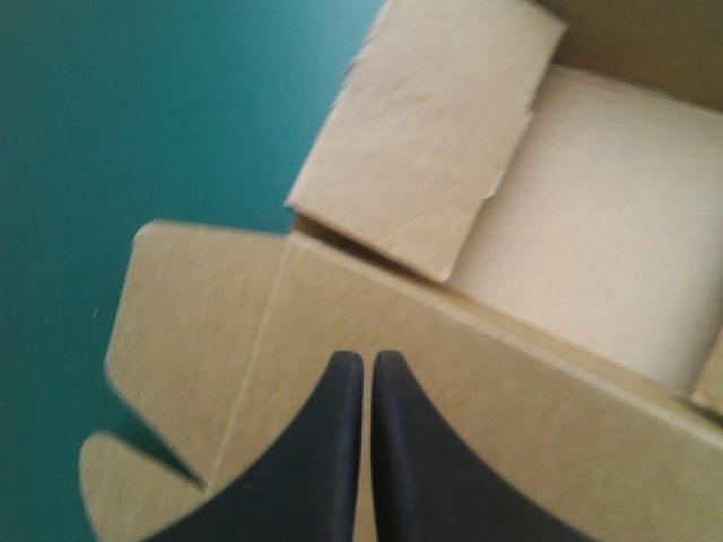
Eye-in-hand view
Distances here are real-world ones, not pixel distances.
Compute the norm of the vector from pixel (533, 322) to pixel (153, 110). Approximately 344 mm
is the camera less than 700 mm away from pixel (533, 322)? Yes
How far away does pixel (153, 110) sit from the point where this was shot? Approximately 468 mm
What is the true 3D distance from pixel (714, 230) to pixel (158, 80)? Approximately 424 mm
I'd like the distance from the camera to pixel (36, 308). Approximately 455 mm
